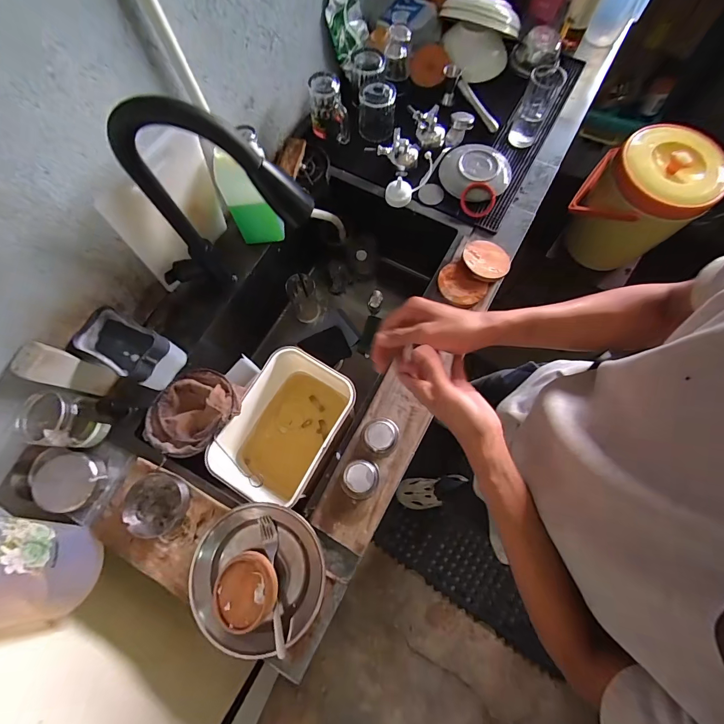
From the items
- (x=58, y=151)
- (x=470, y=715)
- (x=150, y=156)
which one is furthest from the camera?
(x=470, y=715)

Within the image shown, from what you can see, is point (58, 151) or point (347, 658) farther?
point (347, 658)

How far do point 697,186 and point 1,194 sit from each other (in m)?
1.572

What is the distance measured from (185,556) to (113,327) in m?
0.414

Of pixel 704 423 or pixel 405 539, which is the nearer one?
pixel 704 423

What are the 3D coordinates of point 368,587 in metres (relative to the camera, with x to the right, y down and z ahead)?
(0.025, 0.908, 1.426)

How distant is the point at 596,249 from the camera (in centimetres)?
121.1

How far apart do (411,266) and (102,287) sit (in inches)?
27.67

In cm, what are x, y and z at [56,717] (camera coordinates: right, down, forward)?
(-39.8, 46.2, 46.1)

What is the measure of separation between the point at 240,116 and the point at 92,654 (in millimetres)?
981

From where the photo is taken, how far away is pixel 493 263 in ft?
2.401

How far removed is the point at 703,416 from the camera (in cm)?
26.2

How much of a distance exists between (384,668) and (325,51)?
199.5 centimetres

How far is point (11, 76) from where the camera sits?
1.308 ft

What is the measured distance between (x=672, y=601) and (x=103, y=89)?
2.658ft

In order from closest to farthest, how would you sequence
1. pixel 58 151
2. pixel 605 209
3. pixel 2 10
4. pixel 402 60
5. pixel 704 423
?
pixel 704 423, pixel 2 10, pixel 58 151, pixel 402 60, pixel 605 209

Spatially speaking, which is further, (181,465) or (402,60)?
(402,60)

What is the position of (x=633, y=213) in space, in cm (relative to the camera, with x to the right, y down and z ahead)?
(82.3, -45.1, 107.3)

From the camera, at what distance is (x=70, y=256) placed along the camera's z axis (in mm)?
545

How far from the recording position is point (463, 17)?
34.30 inches

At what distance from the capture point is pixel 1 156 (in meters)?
0.420

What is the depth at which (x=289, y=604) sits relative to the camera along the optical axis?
575mm

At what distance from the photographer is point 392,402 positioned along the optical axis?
662 mm
